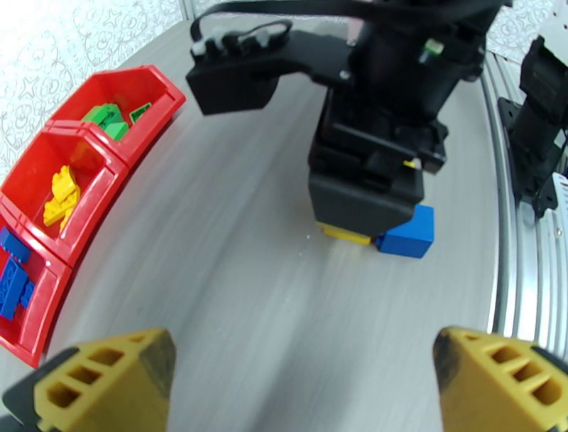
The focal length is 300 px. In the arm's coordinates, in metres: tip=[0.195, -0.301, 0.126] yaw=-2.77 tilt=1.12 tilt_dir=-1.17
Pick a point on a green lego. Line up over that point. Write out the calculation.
Green lego: pixel (146, 105)
Spot straight below the gripper: (309, 375)
Offset right in the picture ~ -0.200 m
Offset up in the picture ~ 0.286 m
Picture right, in the arm's axes = (cos(yaw), sin(yaw)) = (cos(-2.77), sin(-2.77)) = (-0.932, -0.363)
Picture up, in the arm's axes = (-sin(yaw), cos(yaw)) = (0.363, -0.932)
Move = offset right * picture right + offset up * picture up = -0.200 * (-0.932, -0.363) + 0.286 * (0.363, -0.932) = (0.290, -0.194) m
Target = tip + move = (0.195, -0.301) + (0.290, -0.194) = (0.485, -0.495) m
Distance to move = sqrt(0.290**2 + (-0.194)**2) = 0.349 m
Lined up before the move (within 0.02 m)? 0.349 >= 0.02, so no
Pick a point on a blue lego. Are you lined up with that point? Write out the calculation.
Blue lego: pixel (411, 239)
Spot straight below the gripper: (309, 375)
Offset right in the picture ~ 0.078 m
Offset up in the picture ~ 0.091 m
Picture right, in the arm's axes = (cos(yaw), sin(yaw)) = (cos(-2.77), sin(-2.77)) = (-0.932, -0.363)
Picture up, in the arm's axes = (-sin(yaw), cos(yaw)) = (0.363, -0.932)
Move = offset right * picture right + offset up * picture up = 0.078 * (-0.932, -0.363) + 0.091 * (0.363, -0.932) = (-0.040, -0.113) m
Target = tip + move = (0.195, -0.301) + (-0.040, -0.113) = (0.155, -0.414) m
Distance to move = sqrt((-0.040)**2 + (-0.113)**2) = 0.120 m
Lined up (within 0.02 m)? 0.120 >= 0.02, so no
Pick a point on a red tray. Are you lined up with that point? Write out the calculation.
Red tray: pixel (133, 87)
Spot straight below the gripper: (309, 375)
Offset right in the picture ~ -0.227 m
Offset up in the picture ~ 0.313 m
Picture right, in the arm's axes = (cos(yaw), sin(yaw)) = (cos(-2.77), sin(-2.77)) = (-0.932, -0.363)
Picture up, in the arm's axes = (-sin(yaw), cos(yaw)) = (0.363, -0.932)
Move = offset right * picture right + offset up * picture up = -0.227 * (-0.932, -0.363) + 0.313 * (0.363, -0.932) = (0.325, -0.209) m
Target = tip + move = (0.195, -0.301) + (0.325, -0.209) = (0.520, -0.510) m
Distance to move = sqrt(0.325**2 + (-0.209)**2) = 0.386 m
Lined up (within 0.02 m)? 0.386 >= 0.02, so no
